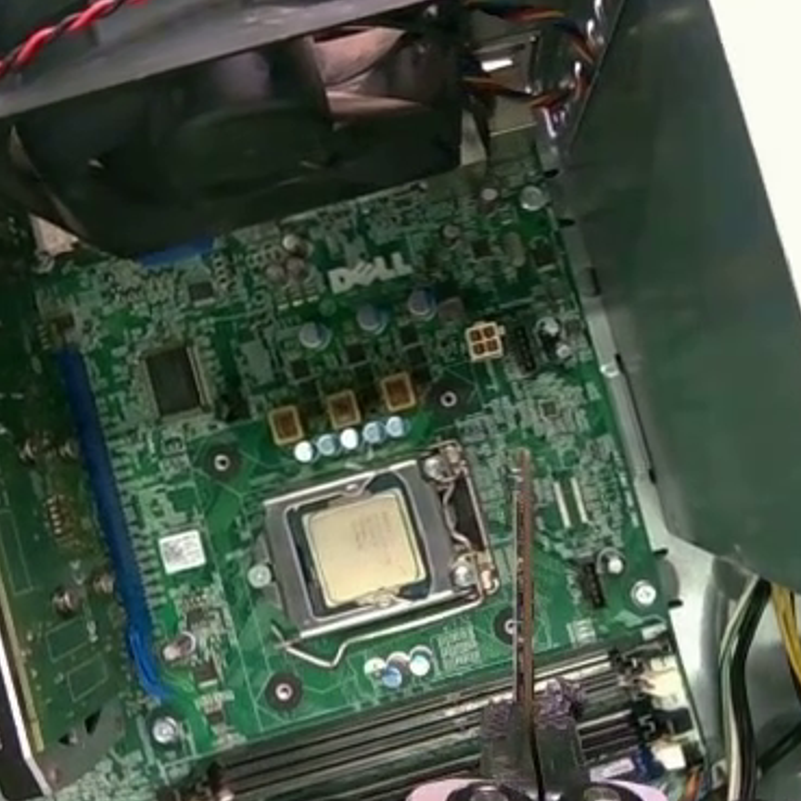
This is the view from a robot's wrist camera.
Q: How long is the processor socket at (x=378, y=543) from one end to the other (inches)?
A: Approximately 2.7 in.
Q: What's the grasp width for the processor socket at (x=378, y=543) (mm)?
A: Around 45 mm, I'd say.
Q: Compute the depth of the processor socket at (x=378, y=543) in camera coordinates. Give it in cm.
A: 27.0 cm from the camera.
